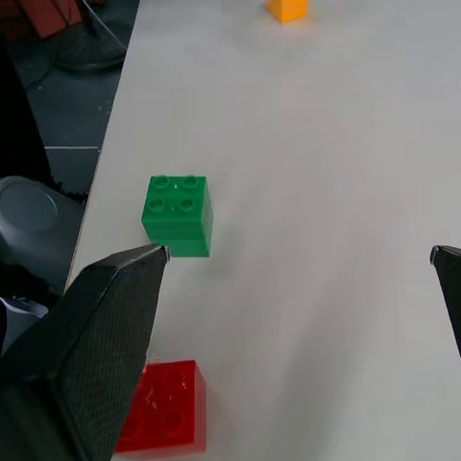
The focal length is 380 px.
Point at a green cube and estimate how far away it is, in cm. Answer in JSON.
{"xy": [178, 212], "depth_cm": 19.2}
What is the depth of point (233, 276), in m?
0.21
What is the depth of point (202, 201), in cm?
19.6
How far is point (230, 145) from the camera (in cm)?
27.0
